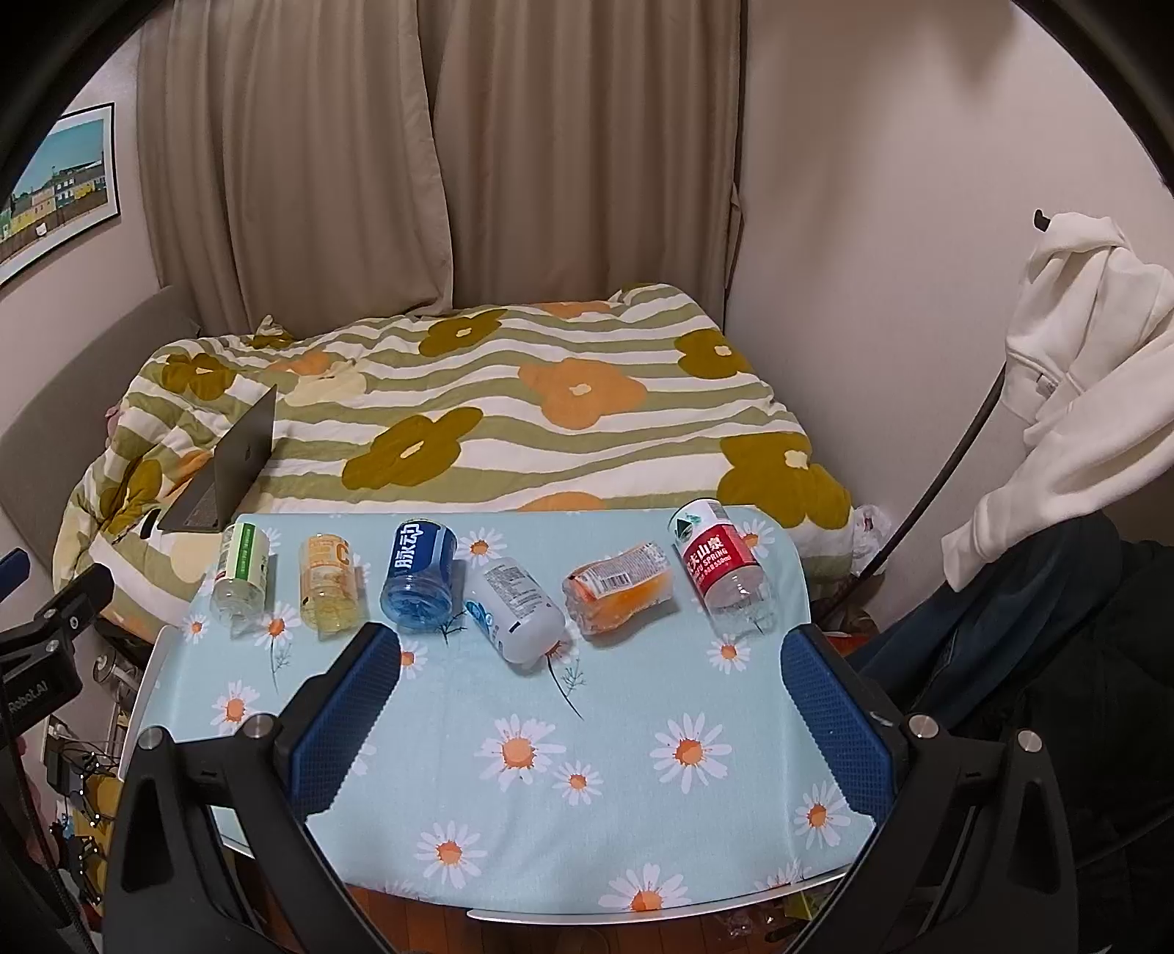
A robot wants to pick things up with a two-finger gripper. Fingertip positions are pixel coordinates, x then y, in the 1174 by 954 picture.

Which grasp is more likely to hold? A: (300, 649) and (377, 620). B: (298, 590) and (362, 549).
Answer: B

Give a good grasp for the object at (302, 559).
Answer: [[296, 586], [367, 562]]

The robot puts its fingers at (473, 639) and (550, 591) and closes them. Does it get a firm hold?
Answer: Yes

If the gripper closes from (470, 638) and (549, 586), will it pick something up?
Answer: Yes

